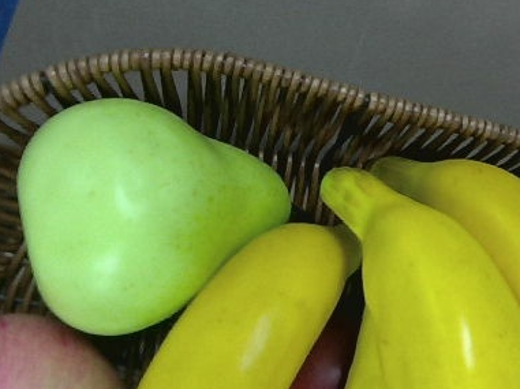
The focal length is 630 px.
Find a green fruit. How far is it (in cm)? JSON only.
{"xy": [137, 205], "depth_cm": 17.1}
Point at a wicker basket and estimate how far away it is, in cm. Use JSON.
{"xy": [310, 124], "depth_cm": 22.7}
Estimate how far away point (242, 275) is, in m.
0.169
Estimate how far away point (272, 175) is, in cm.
22.4
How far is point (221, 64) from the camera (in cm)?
20.3
